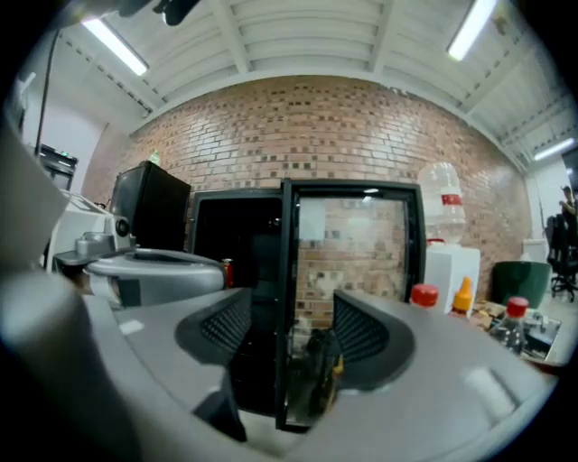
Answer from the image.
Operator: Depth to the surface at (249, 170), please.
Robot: 84.6 centimetres
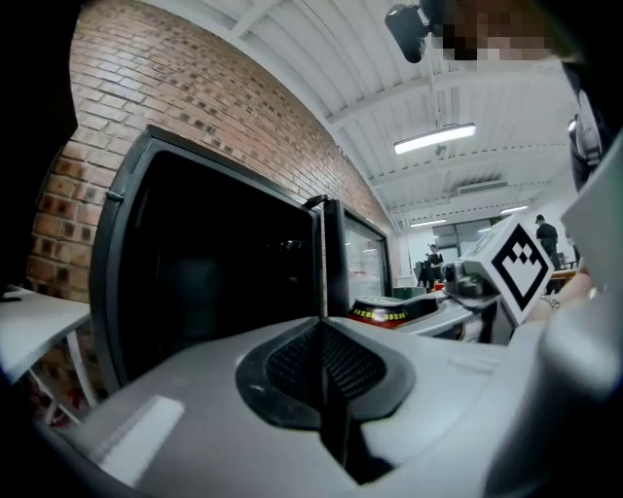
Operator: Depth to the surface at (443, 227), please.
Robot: 350.6 centimetres
